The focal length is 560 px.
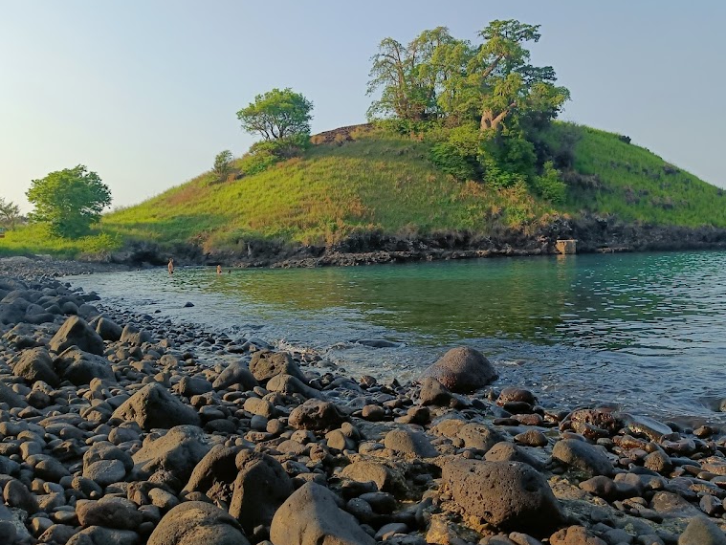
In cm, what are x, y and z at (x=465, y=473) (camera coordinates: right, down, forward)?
(94, 184, 520)

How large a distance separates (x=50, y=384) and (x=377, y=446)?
525 cm

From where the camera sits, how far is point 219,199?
228ft

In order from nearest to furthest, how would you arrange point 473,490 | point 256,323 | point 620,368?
point 473,490 → point 620,368 → point 256,323

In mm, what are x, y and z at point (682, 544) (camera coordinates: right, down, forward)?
(2570, 2181, 4519)

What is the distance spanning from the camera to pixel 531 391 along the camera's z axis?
1001cm

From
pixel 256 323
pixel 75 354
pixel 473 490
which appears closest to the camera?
pixel 473 490

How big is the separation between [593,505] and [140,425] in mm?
5141

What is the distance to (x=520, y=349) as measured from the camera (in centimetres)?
1328

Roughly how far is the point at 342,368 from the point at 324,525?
8.29 meters

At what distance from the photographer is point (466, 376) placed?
10430 millimetres

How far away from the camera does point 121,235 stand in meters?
55.2

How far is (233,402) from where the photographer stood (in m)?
8.67

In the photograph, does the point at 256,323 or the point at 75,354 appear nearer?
the point at 75,354

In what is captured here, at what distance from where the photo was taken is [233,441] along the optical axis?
21.8ft

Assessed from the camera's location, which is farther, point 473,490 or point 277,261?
point 277,261

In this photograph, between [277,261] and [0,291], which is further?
[277,261]

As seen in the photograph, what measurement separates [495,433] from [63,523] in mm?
4754

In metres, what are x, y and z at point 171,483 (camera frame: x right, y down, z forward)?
(-1.71, 1.88, 5.19)

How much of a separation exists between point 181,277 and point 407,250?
22568mm

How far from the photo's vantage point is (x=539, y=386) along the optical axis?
10.3 meters

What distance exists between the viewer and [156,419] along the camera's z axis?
23.1ft

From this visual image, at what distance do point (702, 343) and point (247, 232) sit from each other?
46946mm
